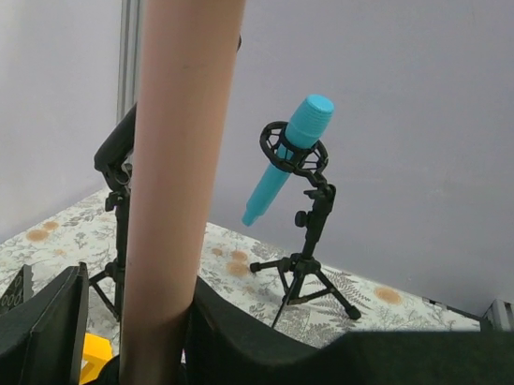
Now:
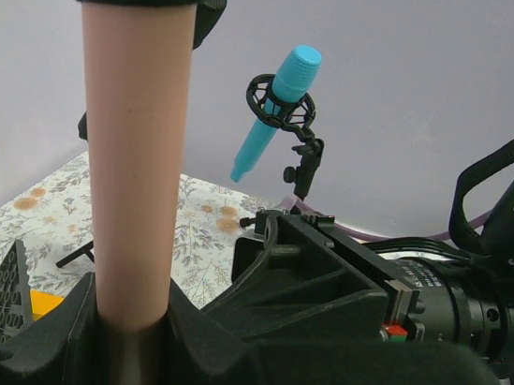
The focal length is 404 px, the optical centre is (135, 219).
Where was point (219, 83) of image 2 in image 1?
[234, 131]
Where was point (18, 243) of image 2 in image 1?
[26, 267]
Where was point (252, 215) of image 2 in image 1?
[263, 261]
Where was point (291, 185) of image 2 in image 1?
[303, 230]
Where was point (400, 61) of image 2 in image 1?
[412, 117]
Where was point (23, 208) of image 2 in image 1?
[35, 239]
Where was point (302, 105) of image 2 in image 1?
[315, 151]
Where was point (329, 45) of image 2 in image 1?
[342, 99]
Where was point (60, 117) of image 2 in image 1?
[78, 156]
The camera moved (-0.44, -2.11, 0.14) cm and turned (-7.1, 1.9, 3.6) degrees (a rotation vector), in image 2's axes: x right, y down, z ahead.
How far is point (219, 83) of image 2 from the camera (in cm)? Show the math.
In image 1: (234, 131)
Lens distortion: small
Corrected for the turn = (234, 131) rotated by (7.1, -1.9, -3.6) degrees = (216, 72)
Shift in y = 72 − 83 = -11 px
Pixels from centre = 72 − 219 = -147 px
Depth = (focal length × move down − pixels from centre × move ahead) ÷ shift = (404 × (-2.11) − (-147) × 0.14) ÷ (-11) = (-852.44 − (-20.58)) ÷ (-11) = -831.86 ÷ (-11) = 75.6 cm
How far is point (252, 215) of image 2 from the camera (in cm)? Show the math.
In image 1: (263, 261)
Lens distortion: small
Corrected for the turn = (263, 261) rotated by (7.1, -1.9, -3.6) degrees = (249, 203)
Shift in y = 203 − 215 = -12 px
Pixels from centre = 203 − 219 = -16 px
Depth = (focal length × move down − pixels from centre × move ahead) ÷ shift = (404 × (-2.11) − (-16) × 0.14) ÷ (-12) = (-852.44 − (-2.24)) ÷ (-12) = -850.2 ÷ (-12) = 70.9 cm
